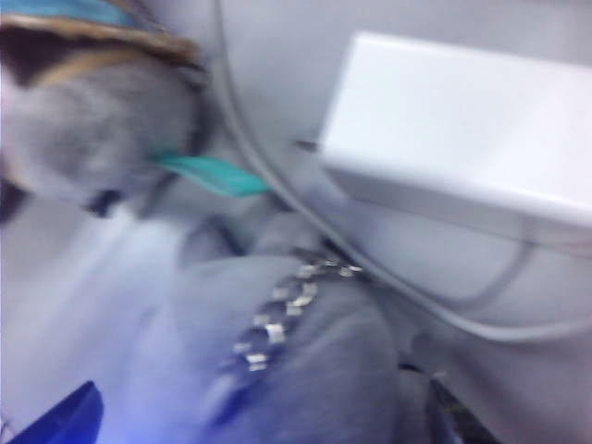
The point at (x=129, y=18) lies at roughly 11 cm from the camera.
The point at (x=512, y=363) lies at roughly 11 cm from the camera.
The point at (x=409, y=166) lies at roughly 9 cm from the camera.
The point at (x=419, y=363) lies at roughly 12 cm from the camera.
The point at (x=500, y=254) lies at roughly 12 cm from the camera.
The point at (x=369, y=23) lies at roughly 14 cm from the camera.
